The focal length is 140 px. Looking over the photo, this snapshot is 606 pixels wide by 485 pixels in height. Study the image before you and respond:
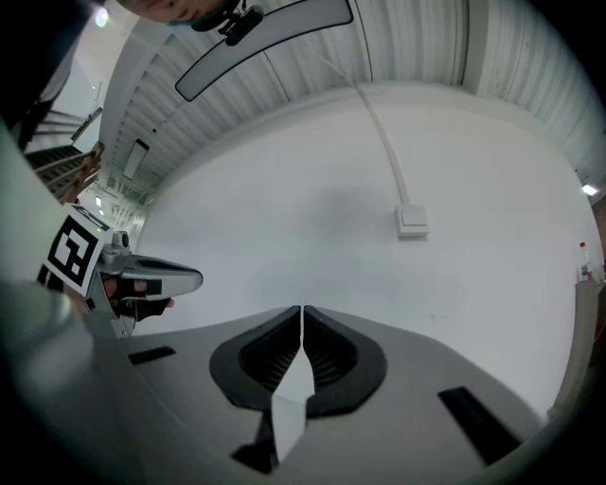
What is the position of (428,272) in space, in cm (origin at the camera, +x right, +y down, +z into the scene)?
(33.0, 8.2, 30.7)

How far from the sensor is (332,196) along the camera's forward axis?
18.79 inches

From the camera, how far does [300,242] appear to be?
0.47 meters

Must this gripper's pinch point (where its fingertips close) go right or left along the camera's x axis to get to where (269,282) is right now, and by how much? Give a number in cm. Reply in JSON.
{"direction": "left", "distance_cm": 11.1}

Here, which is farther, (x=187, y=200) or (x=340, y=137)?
(x=187, y=200)

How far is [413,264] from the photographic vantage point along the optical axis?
328 millimetres

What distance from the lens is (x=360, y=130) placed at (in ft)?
1.76

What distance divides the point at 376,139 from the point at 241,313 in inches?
34.34

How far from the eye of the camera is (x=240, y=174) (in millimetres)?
732

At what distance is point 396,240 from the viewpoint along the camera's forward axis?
364 millimetres

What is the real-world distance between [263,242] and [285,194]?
0.21 meters

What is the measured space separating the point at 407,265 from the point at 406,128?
0.61 m

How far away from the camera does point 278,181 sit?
0.60 metres

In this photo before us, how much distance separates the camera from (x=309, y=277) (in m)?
0.42

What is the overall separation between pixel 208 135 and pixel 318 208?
175.8 cm

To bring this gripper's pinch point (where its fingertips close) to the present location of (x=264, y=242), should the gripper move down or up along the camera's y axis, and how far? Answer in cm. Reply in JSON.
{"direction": "up", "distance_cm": 4.7}

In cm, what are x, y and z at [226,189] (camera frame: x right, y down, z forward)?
(-44.8, -29.7, 74.0)

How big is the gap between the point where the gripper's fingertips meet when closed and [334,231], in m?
0.36

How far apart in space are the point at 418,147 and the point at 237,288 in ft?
2.97

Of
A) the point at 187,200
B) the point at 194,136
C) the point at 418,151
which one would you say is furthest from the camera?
the point at 194,136

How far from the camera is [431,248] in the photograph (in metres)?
0.32

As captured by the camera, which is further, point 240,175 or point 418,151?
point 240,175

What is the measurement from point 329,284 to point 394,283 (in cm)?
17.6

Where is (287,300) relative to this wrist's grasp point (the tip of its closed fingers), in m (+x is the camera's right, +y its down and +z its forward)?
(-0.046, 0.132, 0.318)

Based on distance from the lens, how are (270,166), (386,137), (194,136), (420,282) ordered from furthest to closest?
1. (194,136)
2. (270,166)
3. (386,137)
4. (420,282)

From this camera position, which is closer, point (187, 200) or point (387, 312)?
point (387, 312)

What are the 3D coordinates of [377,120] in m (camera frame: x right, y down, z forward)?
(0.349, -0.579, 0.521)
